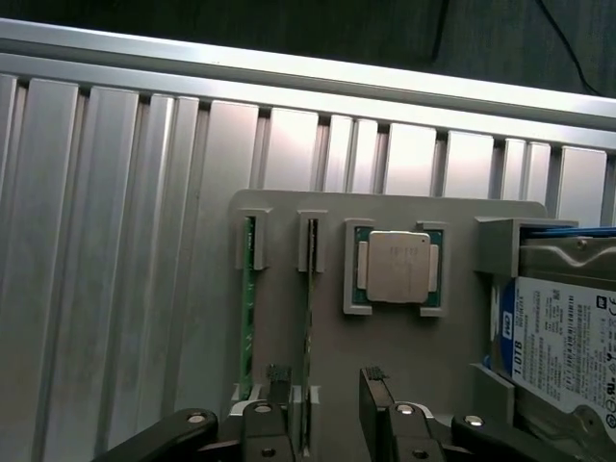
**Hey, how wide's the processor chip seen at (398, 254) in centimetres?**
I'd estimate 4 centimetres.

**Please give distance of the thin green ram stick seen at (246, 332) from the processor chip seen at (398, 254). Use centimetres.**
It comes to 10 centimetres.

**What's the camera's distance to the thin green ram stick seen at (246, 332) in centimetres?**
I'd say 22 centimetres.

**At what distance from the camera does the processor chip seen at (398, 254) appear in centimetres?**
Its depth is about 23 centimetres.

